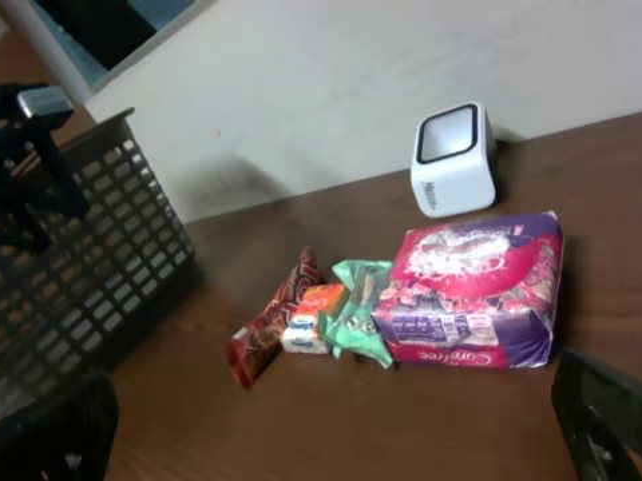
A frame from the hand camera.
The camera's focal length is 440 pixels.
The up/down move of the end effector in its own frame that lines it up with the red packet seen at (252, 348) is 20.2 centimetres down.
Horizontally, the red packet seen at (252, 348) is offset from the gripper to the left.
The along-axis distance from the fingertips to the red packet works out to 26.8 centimetres.
